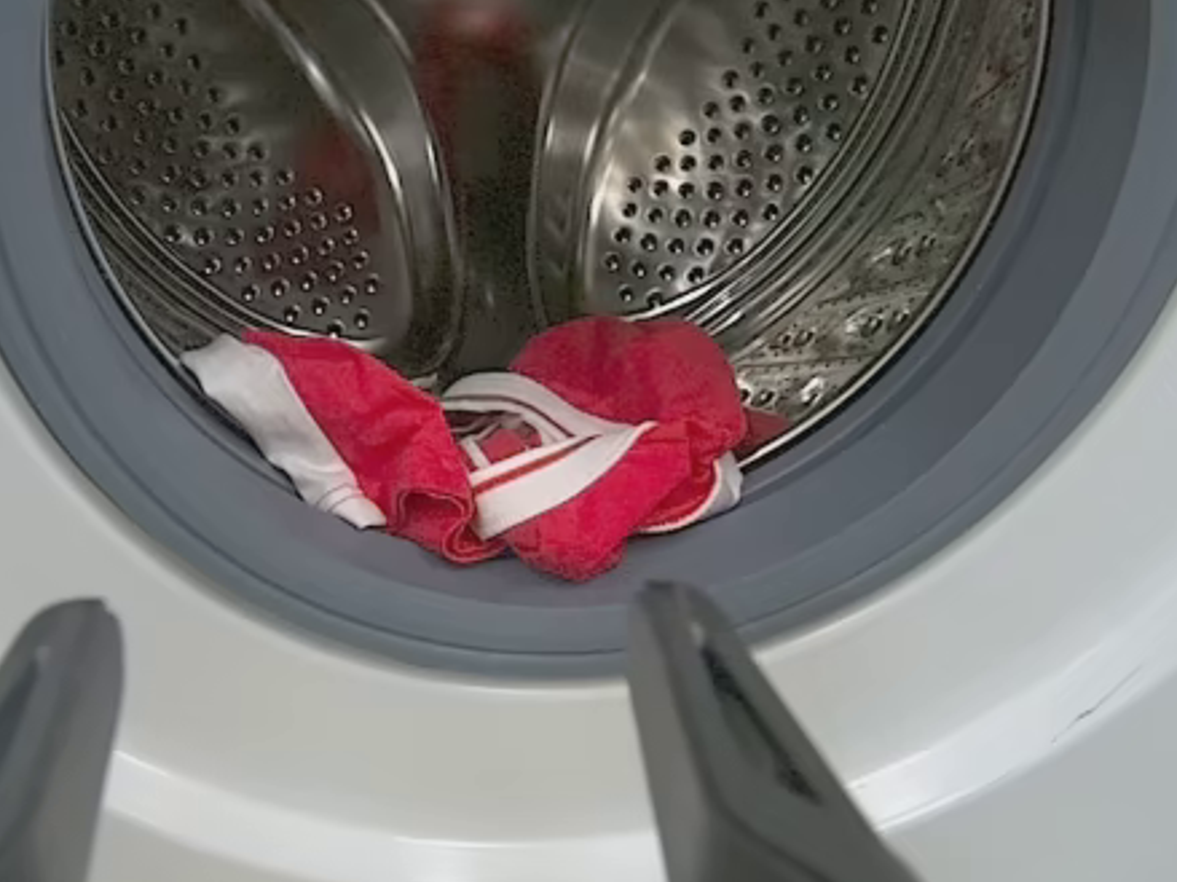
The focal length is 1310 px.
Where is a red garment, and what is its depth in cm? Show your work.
Location: (561, 459)
Endpoints: (276, 461), (739, 442)
Size in the image = √((739 − 276)² + (461 − 442)²) = 463 px
Actual size ≈ 14.6 cm
Distance = focal length × actual size / size in the image = 1310 × 14.6 / 463 = 41.3 cm
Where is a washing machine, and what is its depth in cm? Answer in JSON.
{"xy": [907, 9], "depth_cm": 59.6}
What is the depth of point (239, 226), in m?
0.639
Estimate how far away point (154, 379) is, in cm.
37.6
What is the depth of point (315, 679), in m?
0.383
